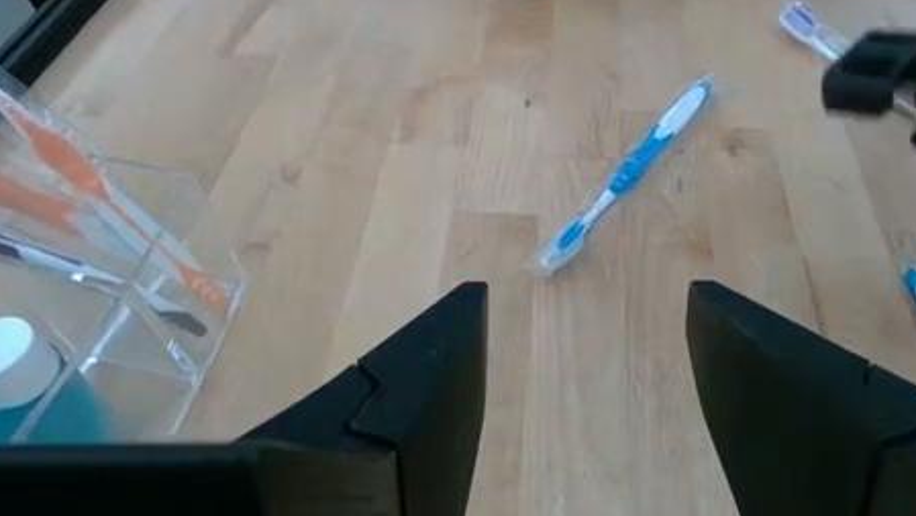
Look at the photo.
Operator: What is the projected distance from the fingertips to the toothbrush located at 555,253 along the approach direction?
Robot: 206 millimeters
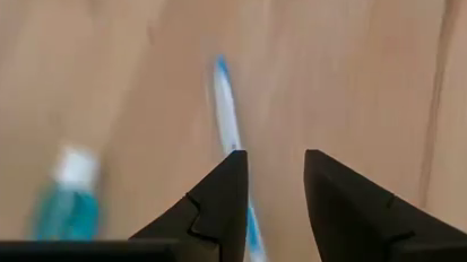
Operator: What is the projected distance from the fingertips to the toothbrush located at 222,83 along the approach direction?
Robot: 119 millimeters
